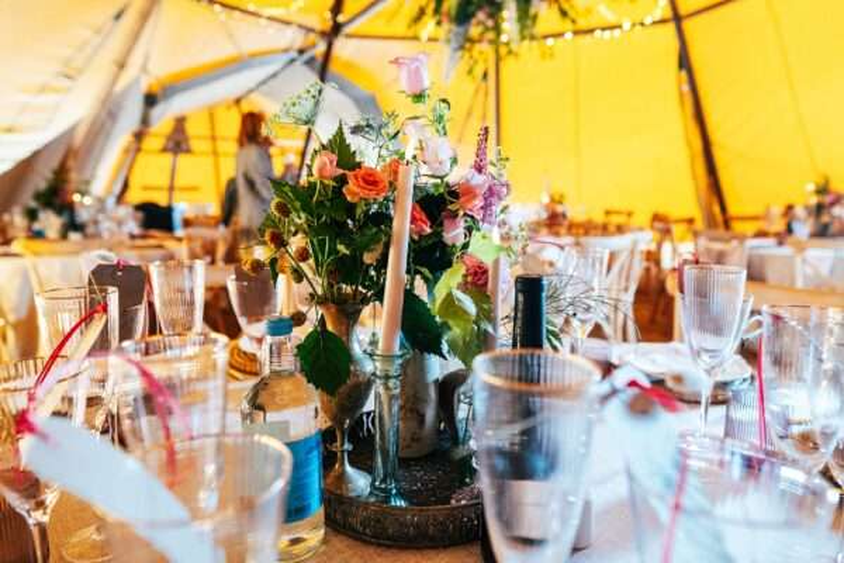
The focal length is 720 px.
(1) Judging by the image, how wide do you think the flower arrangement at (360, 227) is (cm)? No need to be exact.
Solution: That'd be about 26 centimeters.
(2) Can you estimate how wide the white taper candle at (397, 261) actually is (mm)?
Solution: That'd be about 19 millimeters.
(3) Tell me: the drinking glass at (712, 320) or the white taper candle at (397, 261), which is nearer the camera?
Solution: Closer: the white taper candle
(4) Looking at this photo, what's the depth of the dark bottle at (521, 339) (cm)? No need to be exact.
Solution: The camera is 71 centimeters from the dark bottle at (521, 339).
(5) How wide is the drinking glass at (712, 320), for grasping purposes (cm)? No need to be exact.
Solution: roughly 7 centimeters
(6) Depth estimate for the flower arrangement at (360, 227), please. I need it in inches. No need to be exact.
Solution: The camera is 32 inches from the flower arrangement at (360, 227).
